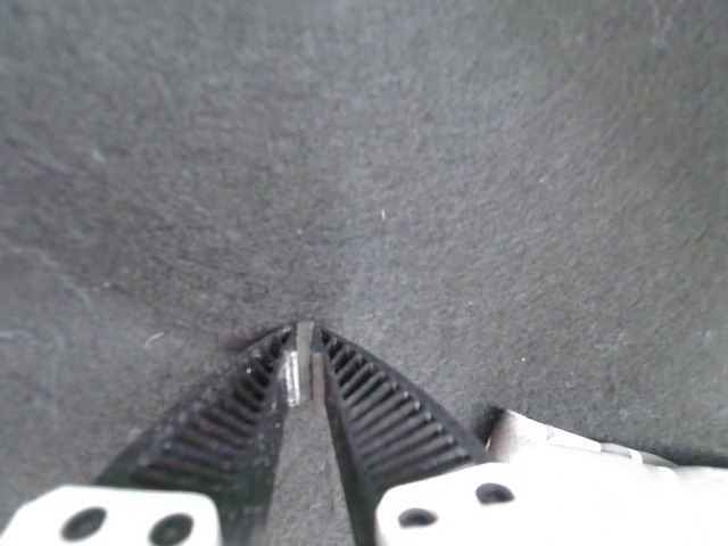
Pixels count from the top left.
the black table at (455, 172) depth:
14 cm.
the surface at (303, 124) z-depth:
12 cm.
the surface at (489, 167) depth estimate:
14 cm.
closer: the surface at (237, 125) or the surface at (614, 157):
The surface at (237, 125).
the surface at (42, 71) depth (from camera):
10 cm.
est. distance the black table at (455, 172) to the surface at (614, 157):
5 cm.
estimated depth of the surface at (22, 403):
13 cm.
